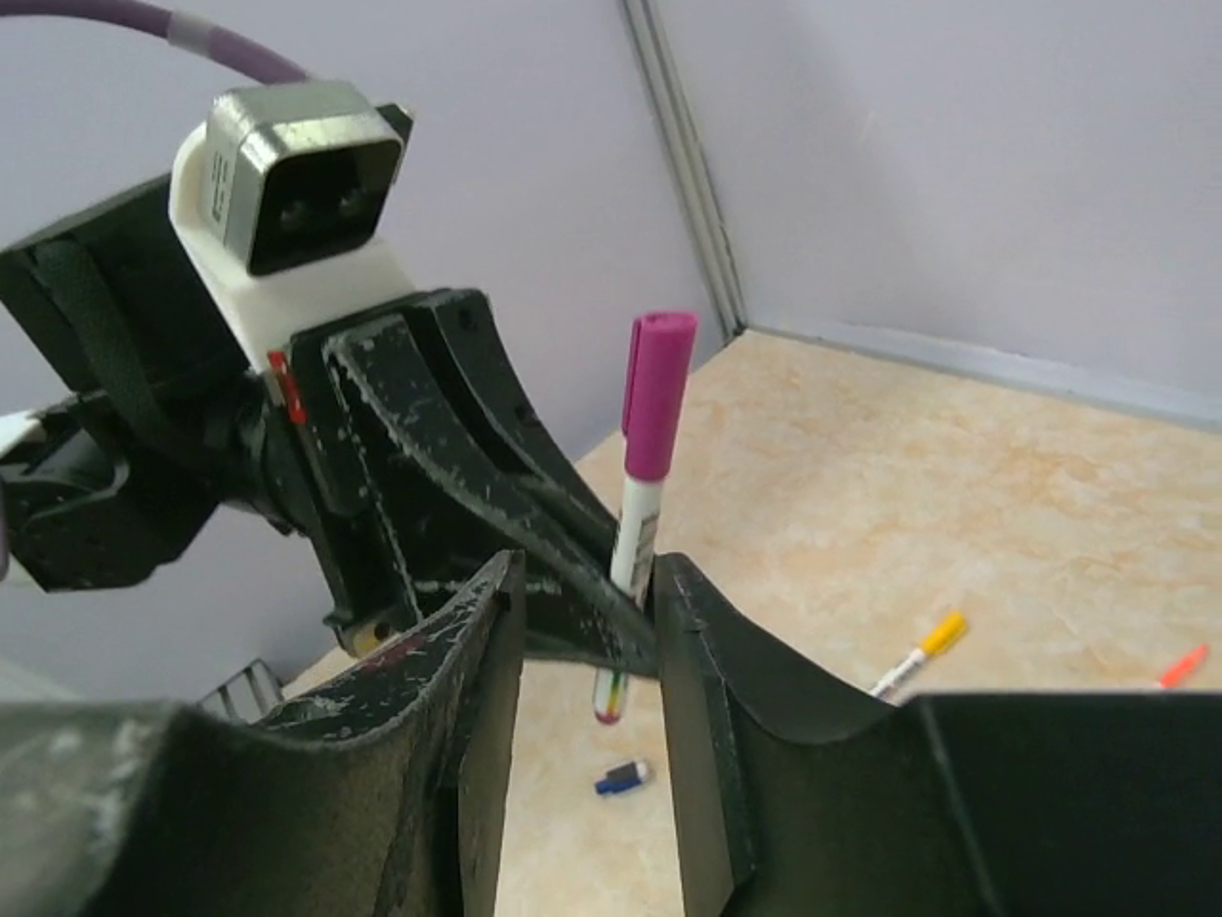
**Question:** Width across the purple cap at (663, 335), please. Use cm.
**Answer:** 1.3 cm

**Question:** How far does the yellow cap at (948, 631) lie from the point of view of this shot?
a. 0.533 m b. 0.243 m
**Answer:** a

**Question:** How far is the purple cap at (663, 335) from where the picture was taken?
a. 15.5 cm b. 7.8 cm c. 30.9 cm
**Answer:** a

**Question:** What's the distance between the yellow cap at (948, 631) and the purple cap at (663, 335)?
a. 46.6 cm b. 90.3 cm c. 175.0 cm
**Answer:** a

